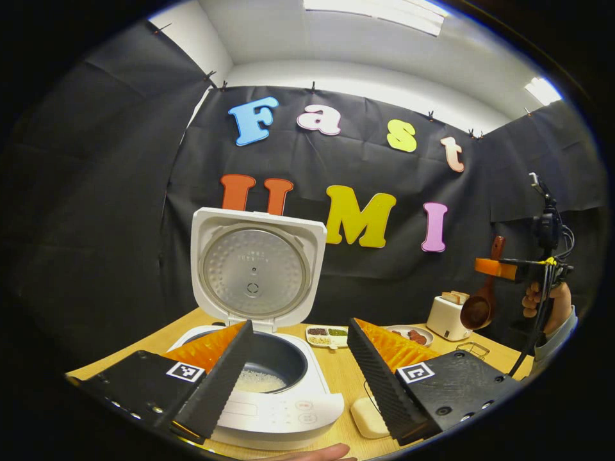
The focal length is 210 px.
Operator: Distance of the spot at (150,195) from the lens? Give it in millimetres.
Robot: 672 millimeters
Operator: Tell me how far into the scene the spot at (212,102) sits, measured from the camera. Give it in millimetres.
Robot: 836 millimeters
Operator: I'd like the distance from the camera to the wooden counter at (342,384). Give it in millimetres.
Robot: 325 millimeters
Operator: what depth is the spot at (181,253) at
Give it in millimetres.
Robot: 798 millimeters
